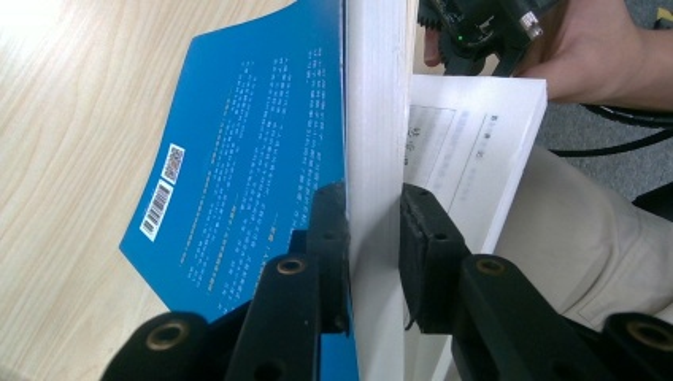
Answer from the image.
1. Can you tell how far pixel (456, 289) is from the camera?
76 mm
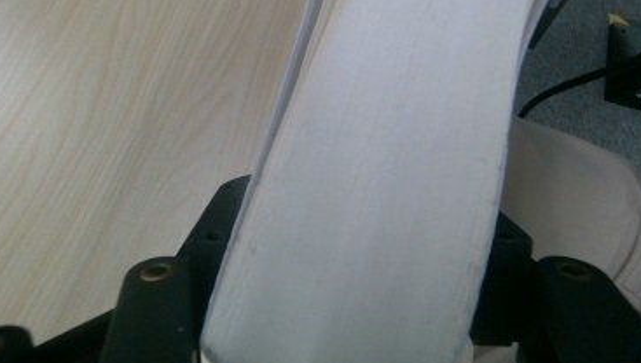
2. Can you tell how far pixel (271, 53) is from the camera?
353 mm
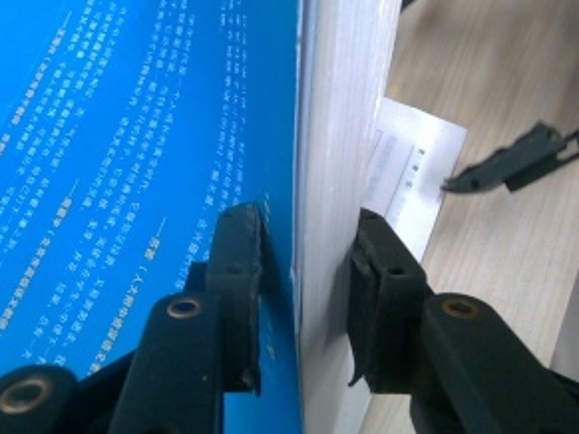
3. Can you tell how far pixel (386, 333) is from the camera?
77 mm
